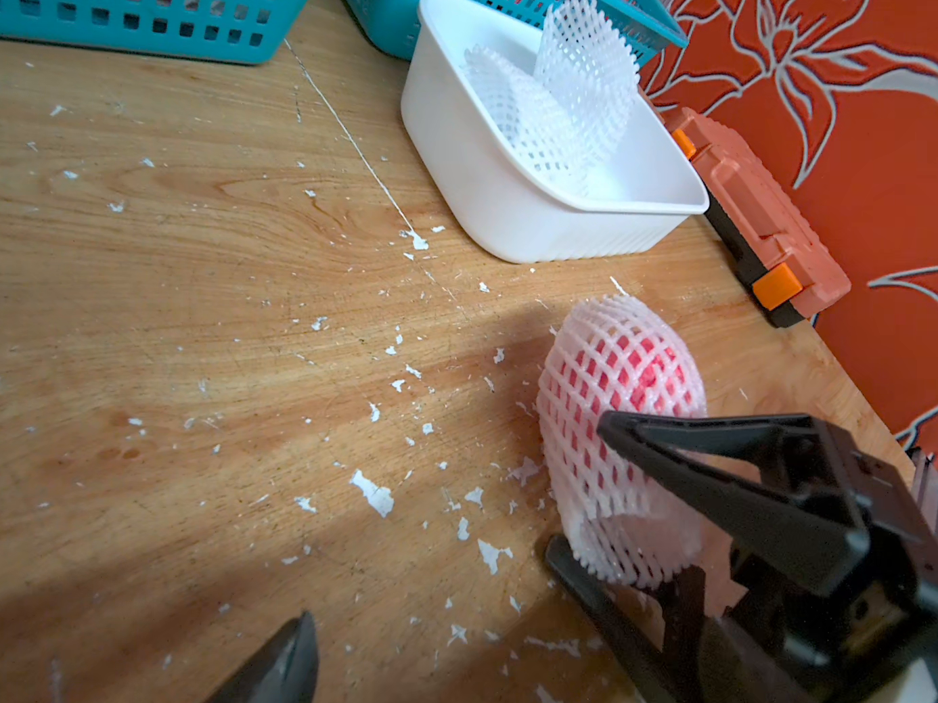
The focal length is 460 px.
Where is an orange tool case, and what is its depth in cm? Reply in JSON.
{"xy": [786, 269], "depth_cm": 48.3}
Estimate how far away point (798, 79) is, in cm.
63.0
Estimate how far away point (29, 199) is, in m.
0.157
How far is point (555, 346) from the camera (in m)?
0.214
